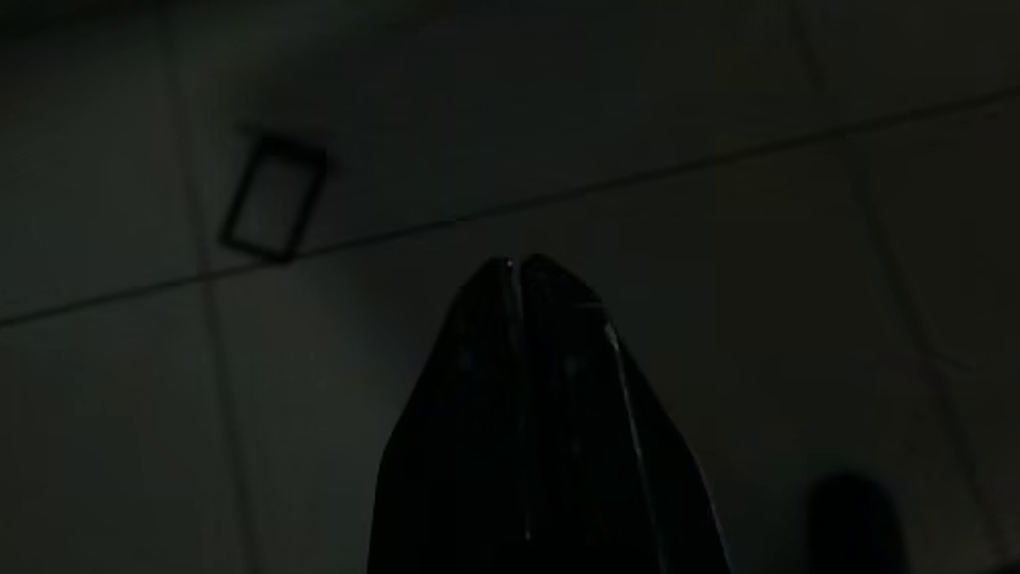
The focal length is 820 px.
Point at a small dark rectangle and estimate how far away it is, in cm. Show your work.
Position in the image: (286, 159)
Opposite edges: (253, 255), (298, 142)
Span in the image = sqrt((298 - 253)**2 + (255 - 142)**2) = 122 px
Actual span ~ 11.0 cm
Distance from the camera = focal length * actual span / span in the image = 820 * 11.0 / 122 = 73.9 cm
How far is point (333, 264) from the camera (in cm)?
70.1
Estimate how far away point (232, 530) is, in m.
0.639
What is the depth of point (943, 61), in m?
0.812
